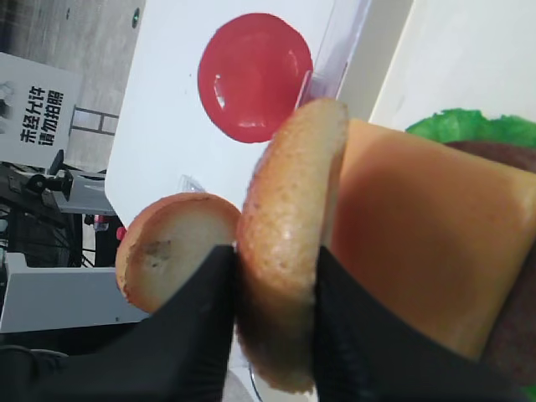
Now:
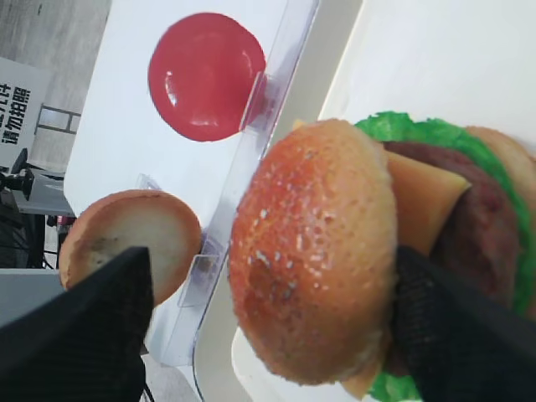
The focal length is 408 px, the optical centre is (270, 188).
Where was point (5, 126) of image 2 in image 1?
[41, 128]
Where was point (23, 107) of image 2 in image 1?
[57, 109]
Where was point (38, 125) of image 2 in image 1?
[71, 126]
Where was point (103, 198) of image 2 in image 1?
[155, 203]
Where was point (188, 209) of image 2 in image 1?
[236, 211]
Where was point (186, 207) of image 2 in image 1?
[234, 208]
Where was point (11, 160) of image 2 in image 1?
[48, 161]
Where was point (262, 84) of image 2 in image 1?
[311, 82]
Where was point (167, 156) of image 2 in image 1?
[208, 156]
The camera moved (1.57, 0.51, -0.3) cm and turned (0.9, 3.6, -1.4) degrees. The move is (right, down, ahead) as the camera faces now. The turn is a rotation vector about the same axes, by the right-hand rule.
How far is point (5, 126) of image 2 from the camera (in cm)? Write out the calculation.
Same point in image 1: (41, 128)
Lens distortion: small
Corrected for the turn = (41, 128) rotated by (-0.9, -3.6, 1.4) degrees = (8, 126)
Disparity in x = 8 - 5 = 3 px, too small to triangulate
Depth ≈ 218.1 cm
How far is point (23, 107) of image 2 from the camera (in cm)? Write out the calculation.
Same point in image 1: (57, 109)
Lens distortion: small
Corrected for the turn = (57, 109) rotated by (-0.9, -3.6, 1.4) degrees = (26, 107)
Disparity in x = 26 - 23 = 3 px, too small to triangulate
Depth ≈ 222.3 cm
